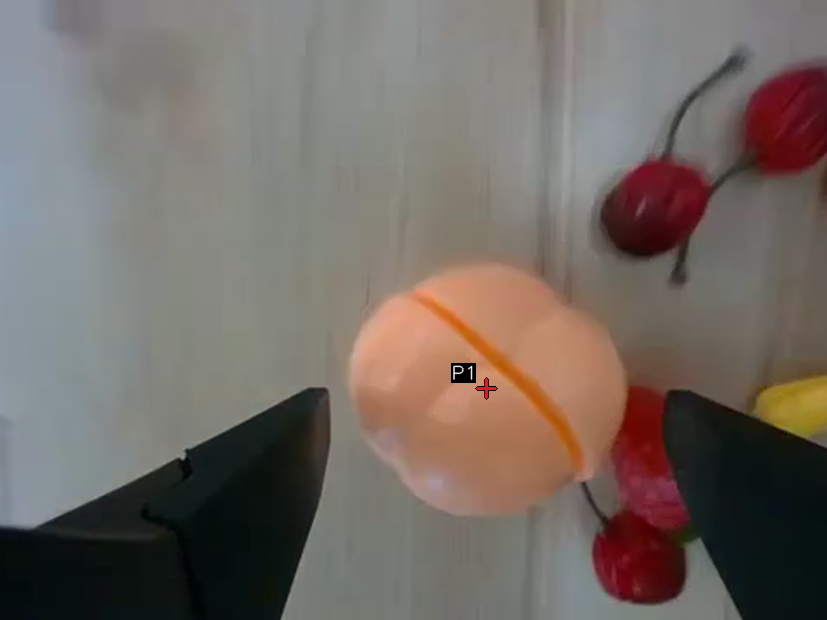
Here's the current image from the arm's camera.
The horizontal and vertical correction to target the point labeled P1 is 0.3 centimetres left and 0.9 centimetres up.
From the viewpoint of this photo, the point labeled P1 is 10.0 centimetres away.
